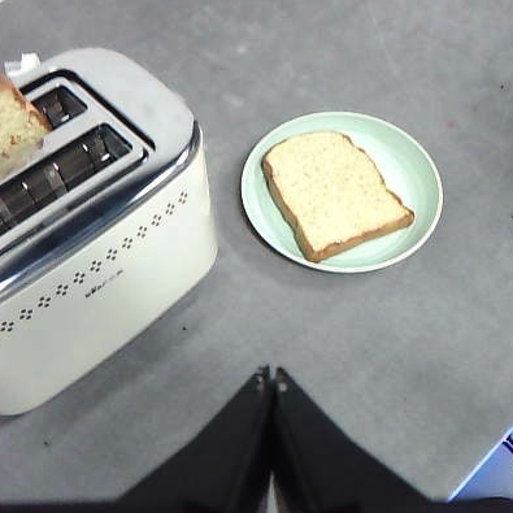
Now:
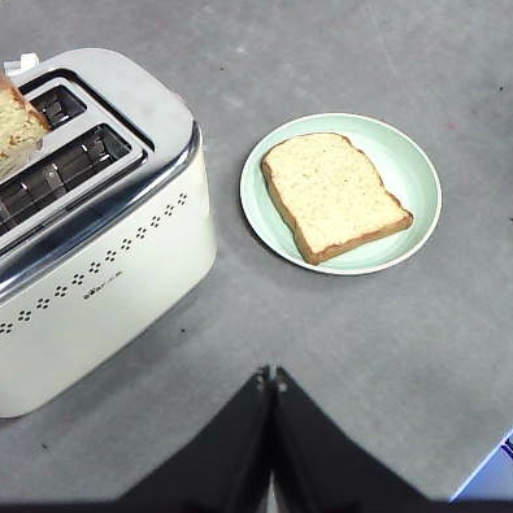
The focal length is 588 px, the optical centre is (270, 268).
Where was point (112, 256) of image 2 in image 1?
[113, 255]
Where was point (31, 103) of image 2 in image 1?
[32, 103]
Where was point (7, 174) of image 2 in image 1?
[8, 174]
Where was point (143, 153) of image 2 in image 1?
[144, 153]
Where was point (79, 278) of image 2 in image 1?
[80, 277]
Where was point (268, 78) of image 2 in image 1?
[268, 77]
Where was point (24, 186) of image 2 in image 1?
[24, 185]
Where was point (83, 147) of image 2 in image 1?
[84, 147]
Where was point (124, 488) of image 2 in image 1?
[125, 486]
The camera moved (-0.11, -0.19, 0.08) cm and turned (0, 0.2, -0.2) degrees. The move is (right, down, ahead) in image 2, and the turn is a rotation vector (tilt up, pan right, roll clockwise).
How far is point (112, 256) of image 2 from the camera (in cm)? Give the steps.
Same point in image 1: (113, 255)
Lens distortion: small
Without the rotation = (113, 255) rotated by (0, -0.2, 0.2) degrees = (111, 254)
Parallax in y = 254 − 256 = -2 px, too small to triangulate
Estimated depth ≈ 41.4 cm
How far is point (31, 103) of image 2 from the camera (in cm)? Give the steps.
Same point in image 1: (32, 103)
Lens distortion: small
Without the rotation = (32, 103) rotated by (0, -0.2, 0.2) degrees = (30, 102)
Parallax in x = 30 − 31 = -1 px, too small to triangulate
Estimated depth ≈ 43.4 cm
